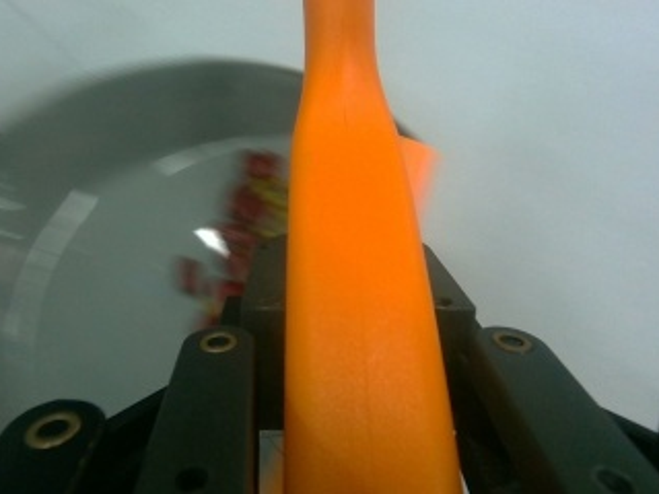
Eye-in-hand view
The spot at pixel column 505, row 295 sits 14 cm from the camera.
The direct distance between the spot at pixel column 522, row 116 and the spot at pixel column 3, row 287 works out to 22 cm.
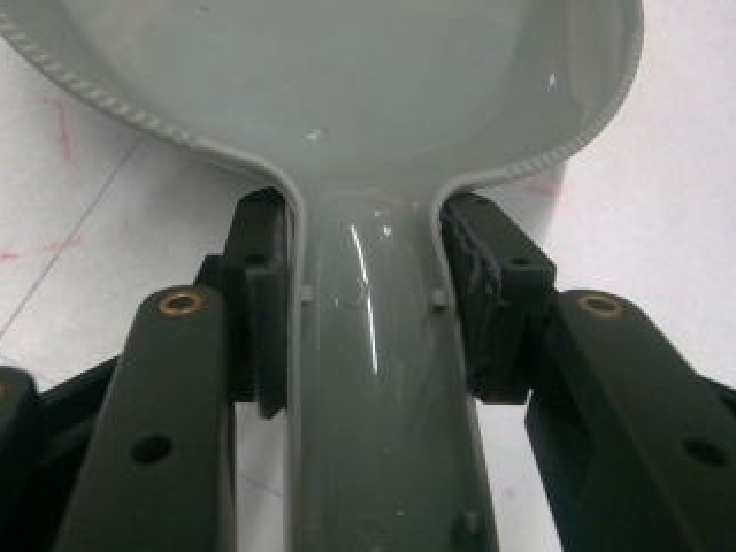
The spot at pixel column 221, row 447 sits 5 cm from the camera.
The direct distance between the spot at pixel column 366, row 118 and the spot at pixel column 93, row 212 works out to 8 cm.
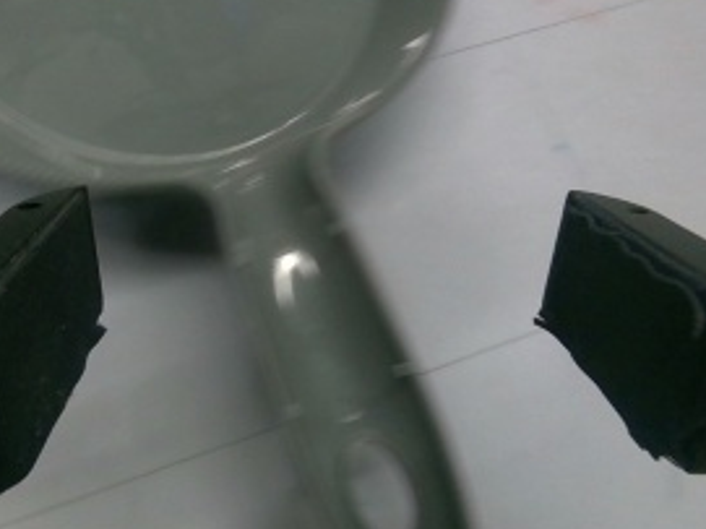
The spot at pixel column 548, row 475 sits 14 cm from the camera.
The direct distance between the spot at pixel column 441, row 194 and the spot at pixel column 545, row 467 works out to 8 cm.
